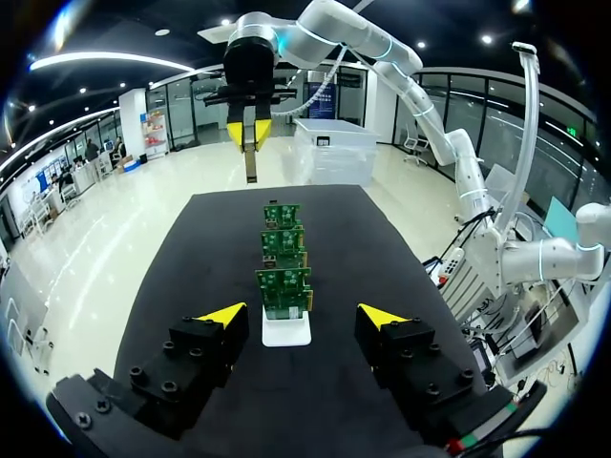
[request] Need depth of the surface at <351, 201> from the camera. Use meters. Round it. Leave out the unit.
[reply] 0.70
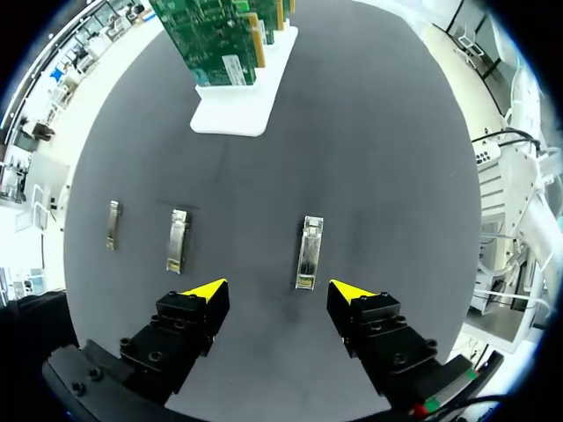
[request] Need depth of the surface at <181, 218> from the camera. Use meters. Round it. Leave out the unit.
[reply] 0.15
